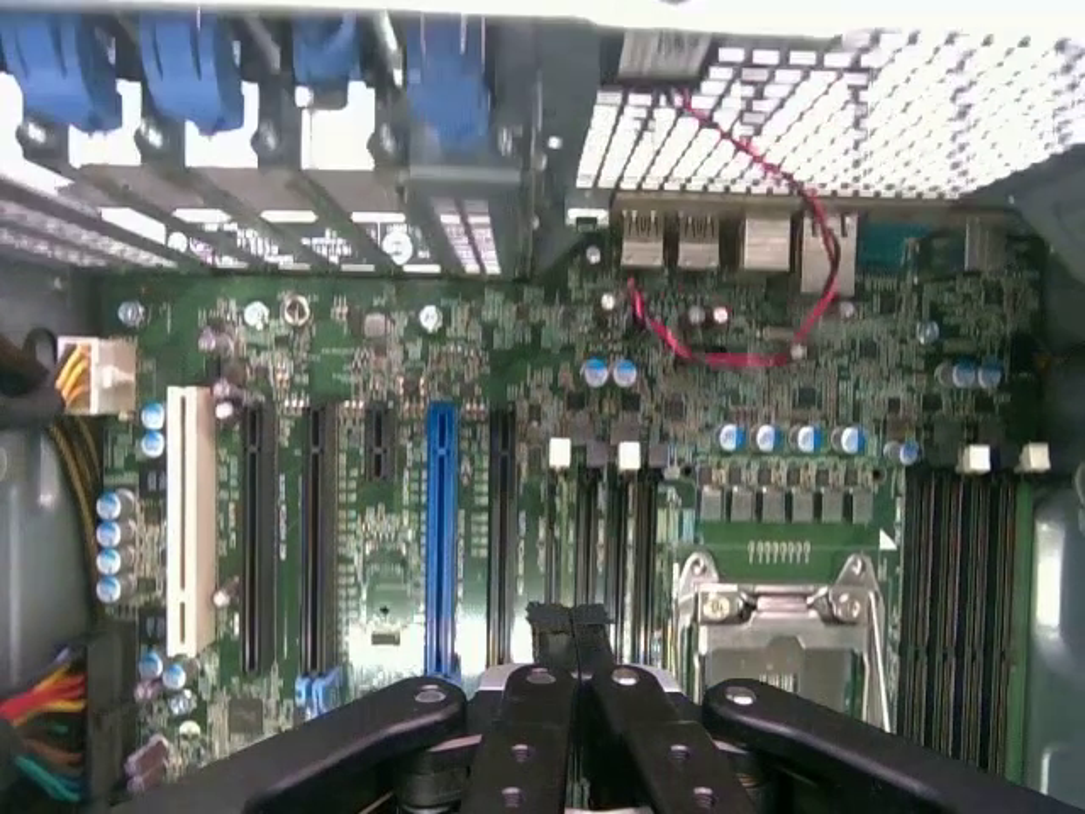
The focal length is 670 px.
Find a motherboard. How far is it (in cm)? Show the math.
Position in the image: (367, 465)
Opposite edges: (99, 513), (1026, 455)
Span in the image = √((1026 - 99)² + (513 - 455)²) = 929 px
Real span ≈ 30.5 cm
Depth = focal length · real span / span in the image = 670 · 30.5 / 929 = 22.0 cm
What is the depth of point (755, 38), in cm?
8.2
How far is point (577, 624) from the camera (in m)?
0.140
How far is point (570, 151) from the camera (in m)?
0.159
